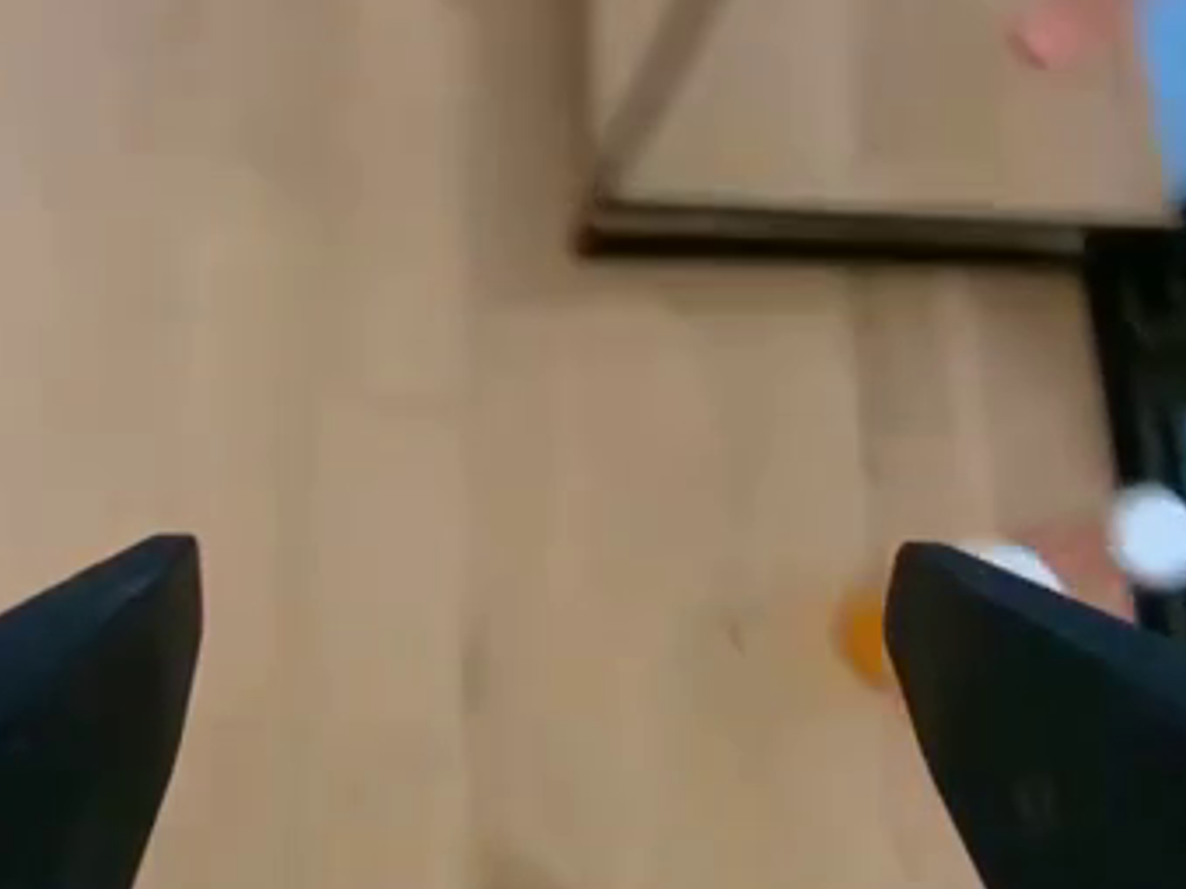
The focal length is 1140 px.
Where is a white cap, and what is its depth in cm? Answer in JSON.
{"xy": [1159, 551], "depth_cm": 32.9}
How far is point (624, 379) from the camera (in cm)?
39.5
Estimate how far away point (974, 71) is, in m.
0.385
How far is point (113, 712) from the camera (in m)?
0.085
